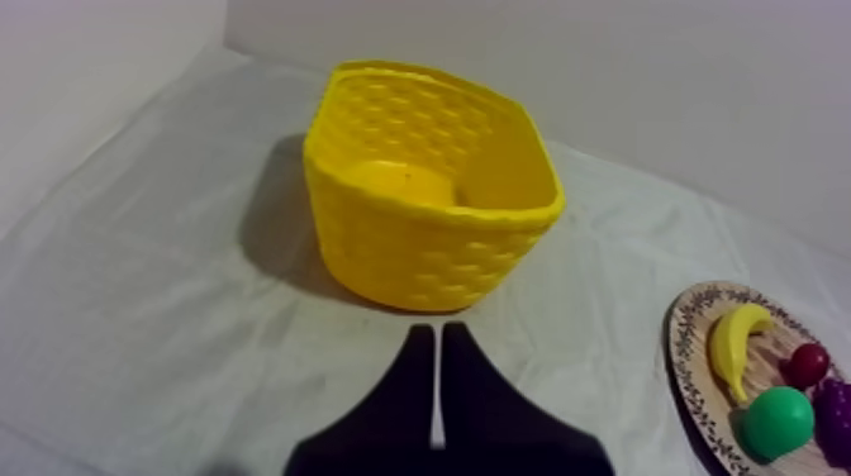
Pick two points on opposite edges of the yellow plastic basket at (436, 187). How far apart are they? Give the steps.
Actual size ~ 17.1 cm
Edge pixels: (305, 149), (541, 234)
Size in pixels = sqrt((541 - 305)**2 + (234 - 149)**2) = 251 px
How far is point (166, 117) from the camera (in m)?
0.500
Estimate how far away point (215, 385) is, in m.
0.288
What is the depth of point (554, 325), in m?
0.412
